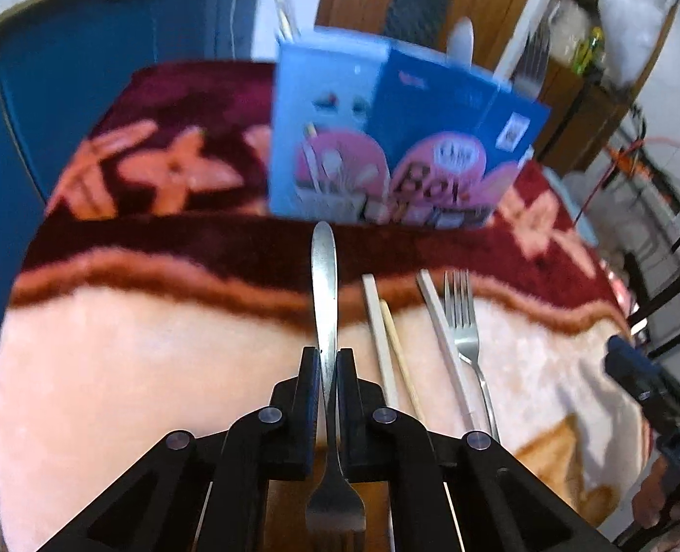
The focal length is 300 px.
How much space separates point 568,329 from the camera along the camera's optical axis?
0.644ft

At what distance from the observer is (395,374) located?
0.488 feet

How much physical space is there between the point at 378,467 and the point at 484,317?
0.479 ft

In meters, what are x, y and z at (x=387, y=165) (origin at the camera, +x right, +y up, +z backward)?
(0.027, 0.062, -0.160)

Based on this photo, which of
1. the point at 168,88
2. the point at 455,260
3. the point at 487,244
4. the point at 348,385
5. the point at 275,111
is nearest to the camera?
the point at 348,385

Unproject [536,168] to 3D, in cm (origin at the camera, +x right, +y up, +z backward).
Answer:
(28.2, 15.4, -34.3)

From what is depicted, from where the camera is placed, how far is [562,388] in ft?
0.54

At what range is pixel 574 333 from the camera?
0.643ft

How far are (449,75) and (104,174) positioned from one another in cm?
25.4

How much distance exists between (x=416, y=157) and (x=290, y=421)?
146 millimetres

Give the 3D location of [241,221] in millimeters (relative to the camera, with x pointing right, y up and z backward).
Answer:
(-61, 34, -179)

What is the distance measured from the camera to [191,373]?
12.5 centimetres

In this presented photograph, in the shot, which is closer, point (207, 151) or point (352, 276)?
point (352, 276)

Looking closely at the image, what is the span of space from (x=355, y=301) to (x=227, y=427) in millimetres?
94

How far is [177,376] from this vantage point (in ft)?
0.40

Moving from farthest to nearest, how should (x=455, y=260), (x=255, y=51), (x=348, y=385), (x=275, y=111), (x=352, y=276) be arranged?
(x=255, y=51) > (x=455, y=260) > (x=352, y=276) > (x=275, y=111) > (x=348, y=385)

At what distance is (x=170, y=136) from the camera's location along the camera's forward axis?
0.21 metres

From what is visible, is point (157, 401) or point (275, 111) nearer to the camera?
point (157, 401)

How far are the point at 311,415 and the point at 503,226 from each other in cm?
25.0

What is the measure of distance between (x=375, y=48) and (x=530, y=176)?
1.048 feet

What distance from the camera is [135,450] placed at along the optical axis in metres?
0.10

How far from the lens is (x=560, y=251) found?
25.1 centimetres

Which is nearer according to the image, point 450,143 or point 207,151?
point 450,143
